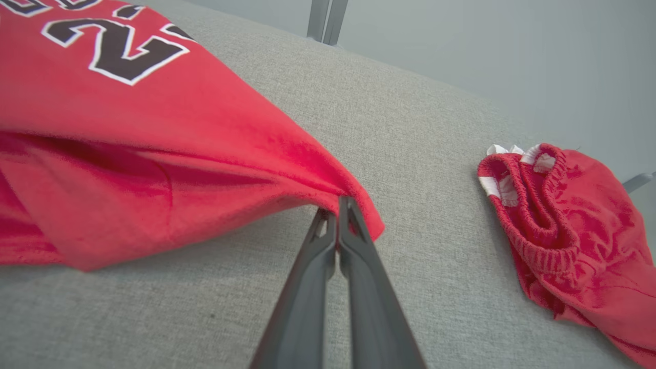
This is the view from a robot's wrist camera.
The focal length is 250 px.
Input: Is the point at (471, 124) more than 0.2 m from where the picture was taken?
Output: Yes
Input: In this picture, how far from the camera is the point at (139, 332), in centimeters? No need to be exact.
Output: About 11 cm
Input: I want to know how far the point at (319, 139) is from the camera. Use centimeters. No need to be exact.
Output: About 20 cm
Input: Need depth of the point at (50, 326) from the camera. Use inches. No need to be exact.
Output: About 4 in
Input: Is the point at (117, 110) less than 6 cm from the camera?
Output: No
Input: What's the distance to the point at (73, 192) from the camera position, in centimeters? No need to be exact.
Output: About 11 cm
